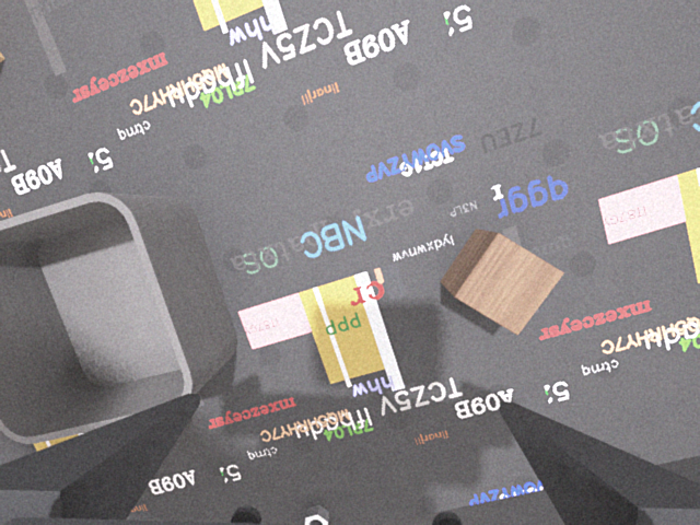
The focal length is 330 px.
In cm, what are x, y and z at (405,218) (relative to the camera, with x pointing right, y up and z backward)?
(2.8, 2.3, -16.9)

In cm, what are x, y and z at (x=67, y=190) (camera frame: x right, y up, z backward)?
(-15.3, 3.9, -18.0)

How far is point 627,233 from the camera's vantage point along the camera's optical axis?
0.162 m

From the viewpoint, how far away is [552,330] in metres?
0.172

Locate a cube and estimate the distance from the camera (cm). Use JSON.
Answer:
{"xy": [500, 279], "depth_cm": 13.9}

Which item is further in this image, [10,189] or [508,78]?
[10,189]

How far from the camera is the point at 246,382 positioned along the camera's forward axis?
19.0cm

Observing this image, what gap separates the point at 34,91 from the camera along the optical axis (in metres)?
0.173

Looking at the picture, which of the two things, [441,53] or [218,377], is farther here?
[218,377]

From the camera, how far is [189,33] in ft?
0.535

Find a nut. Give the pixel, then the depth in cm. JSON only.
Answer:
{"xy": [317, 514], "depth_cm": 19.2}

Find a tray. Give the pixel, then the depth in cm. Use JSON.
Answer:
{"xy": [105, 313], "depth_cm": 18.6}

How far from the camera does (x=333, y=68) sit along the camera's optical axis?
16.1cm

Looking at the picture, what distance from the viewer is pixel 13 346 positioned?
6.39 inches

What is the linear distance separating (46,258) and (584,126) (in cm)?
28.6

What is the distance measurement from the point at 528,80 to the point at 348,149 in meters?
0.090

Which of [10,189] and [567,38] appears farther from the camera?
[10,189]

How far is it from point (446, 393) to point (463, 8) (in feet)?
0.624

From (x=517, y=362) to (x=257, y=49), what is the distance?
206mm

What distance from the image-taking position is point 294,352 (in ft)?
0.606
